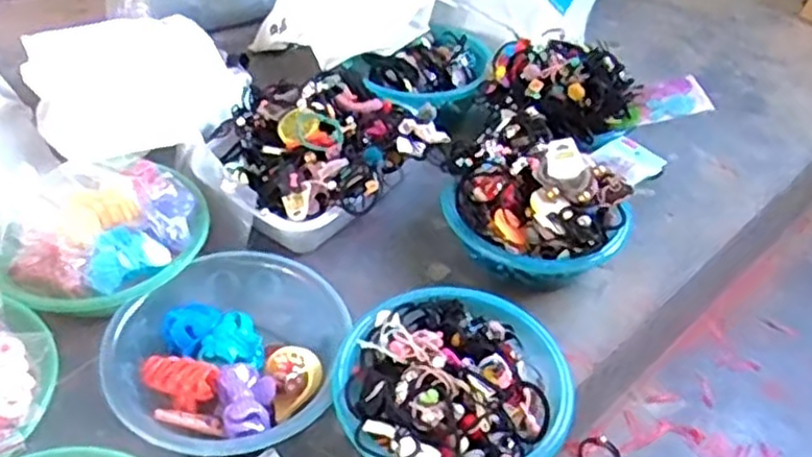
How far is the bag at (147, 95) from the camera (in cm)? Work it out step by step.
Opposite edges: (35, 115), (249, 77)
Physical span: about 31.0 cm
Span in the image = sqrt((249 - 35)^2 + (115 - 77)^2) = 217 px
Focal length: about 750 px
Depth = focal length * physical span / span in the image = 750 * 31.0 / 217 = 107.1 cm
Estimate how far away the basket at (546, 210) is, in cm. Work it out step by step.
Opposite edges: (464, 146), (610, 257)
Physical span: about 22.8 cm
Span in the image = sqrt((610 - 464)^2 + (257 - 146)^2) = 183 px
Depth = focal length * physical span / span in the image = 750 * 22.8 / 183 = 93.4 cm
